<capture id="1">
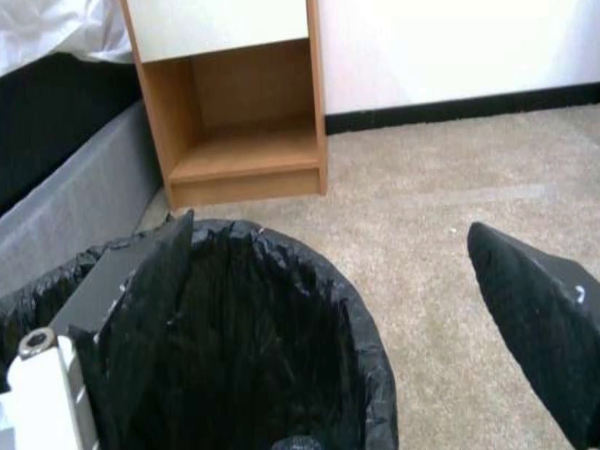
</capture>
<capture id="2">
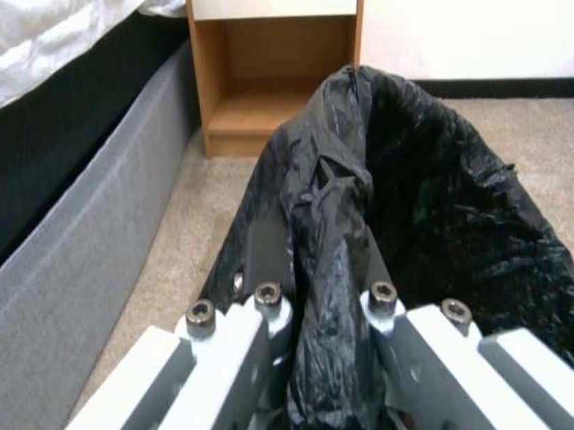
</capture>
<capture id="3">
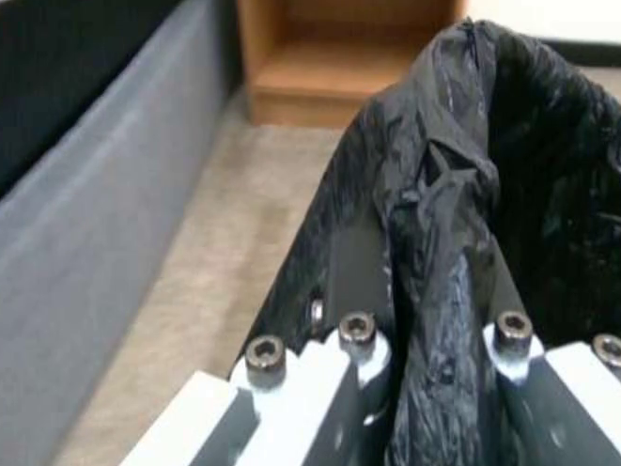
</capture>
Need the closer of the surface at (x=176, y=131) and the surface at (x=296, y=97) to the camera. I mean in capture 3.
surface at (x=176, y=131)
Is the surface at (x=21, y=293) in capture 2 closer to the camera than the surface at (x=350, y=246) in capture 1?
Yes
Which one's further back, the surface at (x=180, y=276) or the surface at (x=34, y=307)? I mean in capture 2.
surface at (x=180, y=276)
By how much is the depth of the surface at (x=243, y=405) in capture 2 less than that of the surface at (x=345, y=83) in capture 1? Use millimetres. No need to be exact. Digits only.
1001
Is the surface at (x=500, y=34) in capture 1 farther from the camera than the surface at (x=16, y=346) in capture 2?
Yes
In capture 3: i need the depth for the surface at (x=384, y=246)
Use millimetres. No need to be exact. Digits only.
114
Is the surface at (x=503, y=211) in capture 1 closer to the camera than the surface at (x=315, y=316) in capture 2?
No
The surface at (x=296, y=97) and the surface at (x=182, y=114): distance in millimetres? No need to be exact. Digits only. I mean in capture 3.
233
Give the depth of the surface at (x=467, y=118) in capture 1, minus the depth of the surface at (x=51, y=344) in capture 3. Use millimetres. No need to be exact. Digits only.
611
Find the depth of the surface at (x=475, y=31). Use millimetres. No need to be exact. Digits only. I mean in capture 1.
995
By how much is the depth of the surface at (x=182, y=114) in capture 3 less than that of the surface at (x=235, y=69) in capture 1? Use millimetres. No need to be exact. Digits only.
319
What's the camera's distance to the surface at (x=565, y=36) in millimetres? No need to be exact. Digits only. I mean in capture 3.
1025
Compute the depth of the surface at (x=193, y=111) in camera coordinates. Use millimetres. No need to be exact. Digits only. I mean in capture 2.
1006
